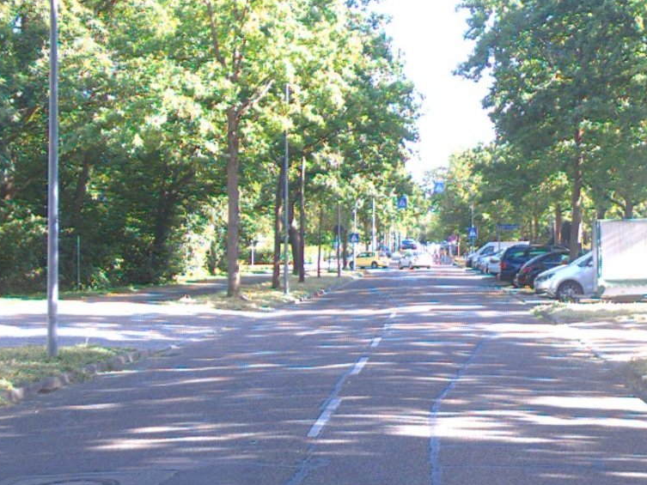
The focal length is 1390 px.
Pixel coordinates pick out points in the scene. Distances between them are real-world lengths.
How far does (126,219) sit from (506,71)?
2855 centimetres

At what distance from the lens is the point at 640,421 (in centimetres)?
1288

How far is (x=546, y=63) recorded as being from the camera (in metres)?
52.4

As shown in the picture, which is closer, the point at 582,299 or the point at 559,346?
the point at 559,346

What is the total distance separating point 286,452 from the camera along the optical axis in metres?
11.0

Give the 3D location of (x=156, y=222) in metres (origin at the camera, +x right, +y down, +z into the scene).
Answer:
(-7.19, -0.81, 61.75)

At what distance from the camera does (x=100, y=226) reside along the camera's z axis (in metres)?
56.7

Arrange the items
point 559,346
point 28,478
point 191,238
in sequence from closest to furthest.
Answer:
point 28,478 < point 559,346 < point 191,238

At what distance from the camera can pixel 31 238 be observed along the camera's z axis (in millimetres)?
51238

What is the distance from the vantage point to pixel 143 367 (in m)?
21.1

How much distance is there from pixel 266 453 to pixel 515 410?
137 inches

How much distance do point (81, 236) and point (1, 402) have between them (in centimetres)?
3942

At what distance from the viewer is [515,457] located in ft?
35.0

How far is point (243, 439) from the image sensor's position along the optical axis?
11876 mm

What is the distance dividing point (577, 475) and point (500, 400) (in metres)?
4.83

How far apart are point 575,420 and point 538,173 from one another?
51.4 metres

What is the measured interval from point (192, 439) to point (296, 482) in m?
2.57

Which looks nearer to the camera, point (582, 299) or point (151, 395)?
point (151, 395)

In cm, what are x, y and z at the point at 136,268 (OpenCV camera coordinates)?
(-783, 106, 5994)

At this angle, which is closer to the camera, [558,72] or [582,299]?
[582,299]

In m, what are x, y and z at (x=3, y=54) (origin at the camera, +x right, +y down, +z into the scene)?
(-10.22, -5.77, 46.21)

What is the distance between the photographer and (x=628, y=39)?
48986 millimetres

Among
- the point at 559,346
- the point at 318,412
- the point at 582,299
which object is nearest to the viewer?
the point at 318,412
